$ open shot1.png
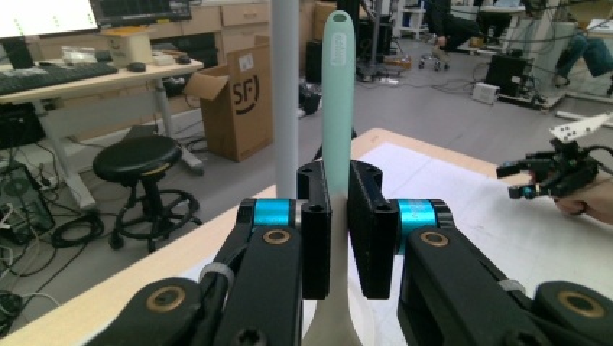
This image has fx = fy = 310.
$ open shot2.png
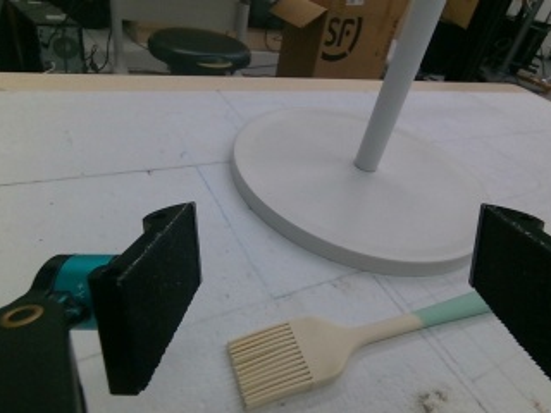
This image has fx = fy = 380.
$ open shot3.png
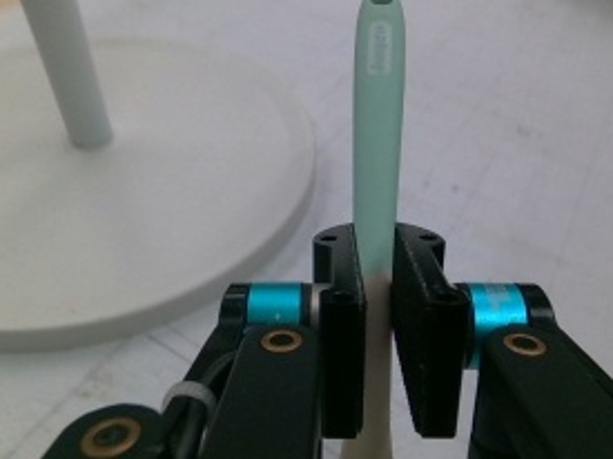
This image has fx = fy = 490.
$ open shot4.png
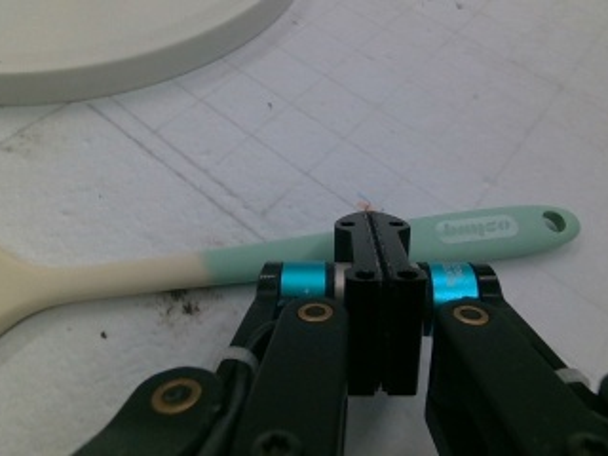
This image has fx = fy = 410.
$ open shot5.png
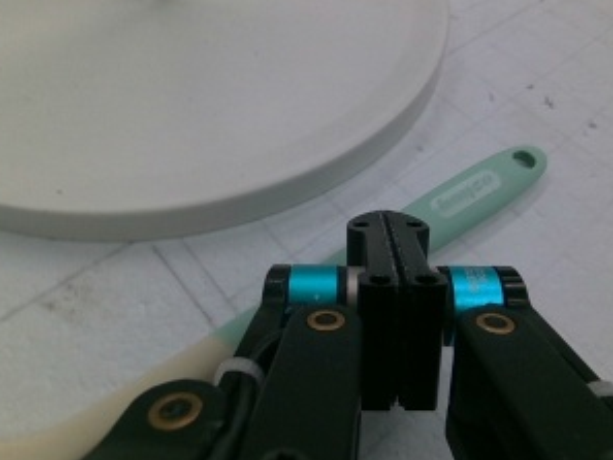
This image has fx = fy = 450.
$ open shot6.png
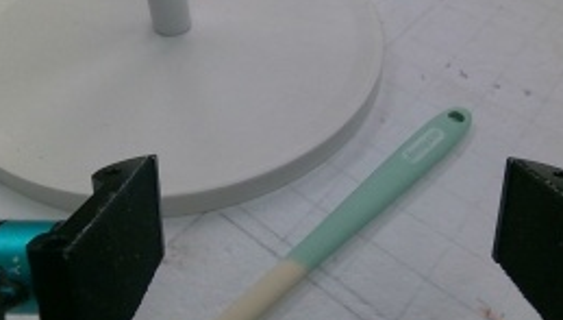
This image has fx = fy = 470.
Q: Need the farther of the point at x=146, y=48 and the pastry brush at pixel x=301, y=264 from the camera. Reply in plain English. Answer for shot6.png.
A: It would be the point at x=146, y=48.
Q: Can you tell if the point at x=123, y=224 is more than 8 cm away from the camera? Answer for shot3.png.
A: Yes.
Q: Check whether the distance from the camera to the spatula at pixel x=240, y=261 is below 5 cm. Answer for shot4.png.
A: No.
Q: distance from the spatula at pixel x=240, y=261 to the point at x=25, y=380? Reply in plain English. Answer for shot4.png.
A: Somewhere around 6 cm.
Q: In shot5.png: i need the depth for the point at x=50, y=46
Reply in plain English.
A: It's 15 cm away.
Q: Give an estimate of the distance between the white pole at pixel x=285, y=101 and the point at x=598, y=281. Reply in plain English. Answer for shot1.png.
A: Around 53 cm.
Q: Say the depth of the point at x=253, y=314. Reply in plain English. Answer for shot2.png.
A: About 18 cm.
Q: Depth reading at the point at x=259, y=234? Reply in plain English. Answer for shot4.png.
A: It's roughly 12 cm from the lens.
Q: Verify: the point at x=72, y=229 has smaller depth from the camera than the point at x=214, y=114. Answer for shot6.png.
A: Yes.
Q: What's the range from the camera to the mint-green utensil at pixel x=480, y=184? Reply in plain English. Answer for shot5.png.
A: Approximately 13 cm.
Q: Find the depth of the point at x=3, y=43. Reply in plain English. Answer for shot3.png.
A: Close to 31 cm.
